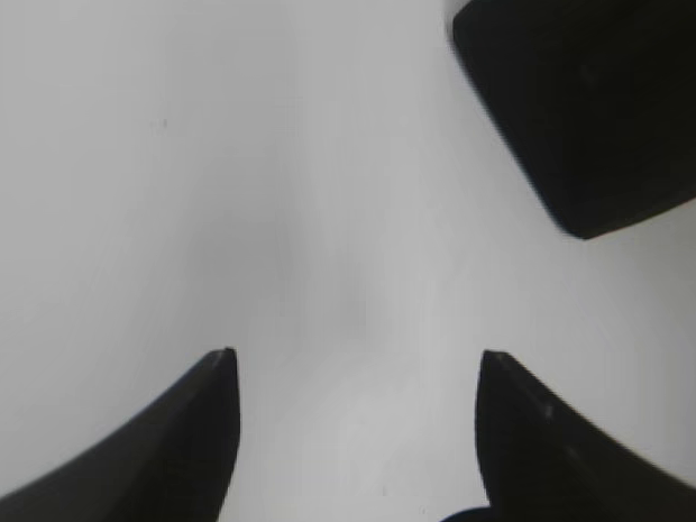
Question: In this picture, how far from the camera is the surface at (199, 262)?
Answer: 31.0 centimetres

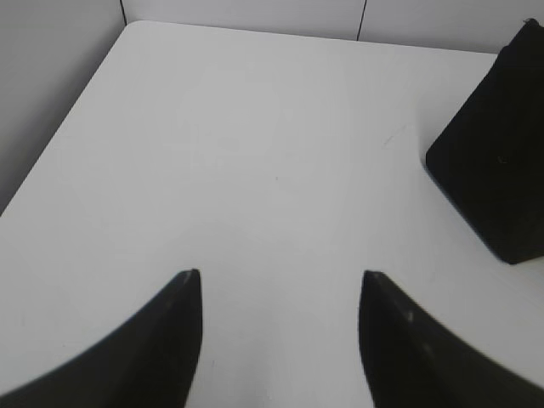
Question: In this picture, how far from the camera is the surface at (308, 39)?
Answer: 67.1 centimetres

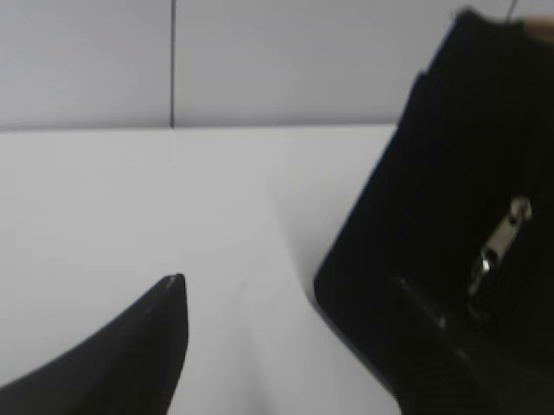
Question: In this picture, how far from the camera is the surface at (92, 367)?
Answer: 7.4 centimetres

